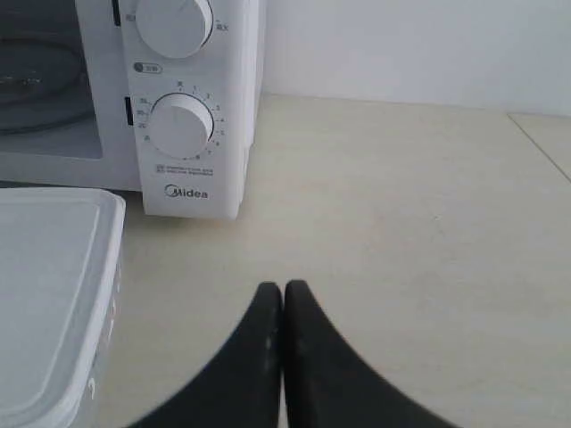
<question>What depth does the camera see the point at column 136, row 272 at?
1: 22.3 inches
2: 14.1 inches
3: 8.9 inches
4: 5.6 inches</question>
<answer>2</answer>
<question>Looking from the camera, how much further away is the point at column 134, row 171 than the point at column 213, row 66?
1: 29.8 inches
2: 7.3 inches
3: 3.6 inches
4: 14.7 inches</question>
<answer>3</answer>
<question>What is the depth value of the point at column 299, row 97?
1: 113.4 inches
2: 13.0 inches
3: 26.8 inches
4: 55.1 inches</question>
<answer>3</answer>
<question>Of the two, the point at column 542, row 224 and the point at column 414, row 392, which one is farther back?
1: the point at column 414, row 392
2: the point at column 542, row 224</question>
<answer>2</answer>
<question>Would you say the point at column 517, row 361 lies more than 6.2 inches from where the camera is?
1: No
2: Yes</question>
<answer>2</answer>
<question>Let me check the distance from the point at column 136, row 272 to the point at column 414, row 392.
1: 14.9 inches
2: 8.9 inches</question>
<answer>2</answer>
